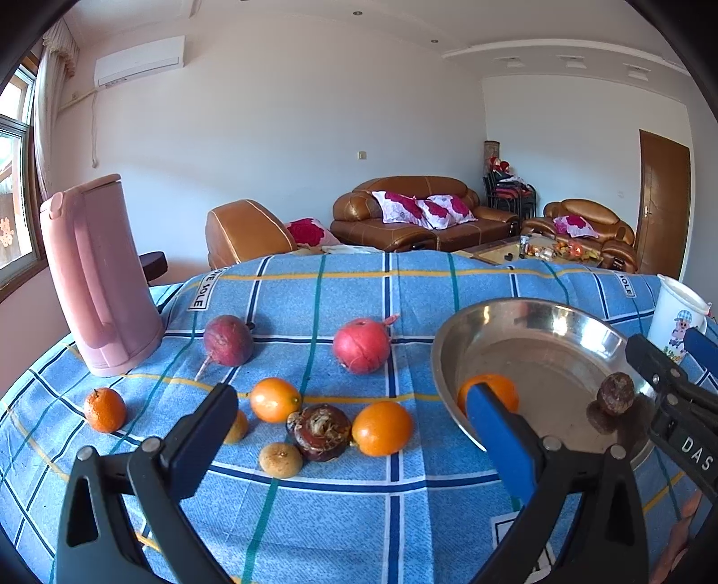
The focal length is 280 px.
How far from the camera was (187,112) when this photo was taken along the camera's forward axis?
5.006 feet

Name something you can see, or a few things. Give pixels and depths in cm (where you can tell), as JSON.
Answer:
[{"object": "steel bowl", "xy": [448, 359], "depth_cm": 22.3}, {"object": "blue checked cloth", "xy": [396, 513], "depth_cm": 12.7}, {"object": "pink kettle", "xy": [100, 278]}, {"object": "small orange", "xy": [104, 409]}]

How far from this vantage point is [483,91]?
309.5 centimetres

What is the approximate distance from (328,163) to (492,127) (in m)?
3.105

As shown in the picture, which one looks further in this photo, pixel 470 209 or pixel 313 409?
pixel 470 209

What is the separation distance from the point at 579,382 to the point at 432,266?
0.699 ft

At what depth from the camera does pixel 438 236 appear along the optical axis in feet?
7.153

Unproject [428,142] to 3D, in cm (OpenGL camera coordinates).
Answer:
(97.3, 207.5, -291.3)

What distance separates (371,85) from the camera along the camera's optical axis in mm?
2266

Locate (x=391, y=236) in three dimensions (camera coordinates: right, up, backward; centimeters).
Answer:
(30.2, 53.6, -201.5)

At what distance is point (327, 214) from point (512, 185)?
2598 millimetres

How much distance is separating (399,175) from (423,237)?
124.6cm

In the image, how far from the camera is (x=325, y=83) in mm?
2030

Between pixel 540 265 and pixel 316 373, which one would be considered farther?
pixel 540 265

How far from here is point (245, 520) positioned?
121 millimetres

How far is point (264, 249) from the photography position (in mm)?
1119

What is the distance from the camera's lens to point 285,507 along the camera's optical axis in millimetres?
133

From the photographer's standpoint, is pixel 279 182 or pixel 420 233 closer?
pixel 420 233
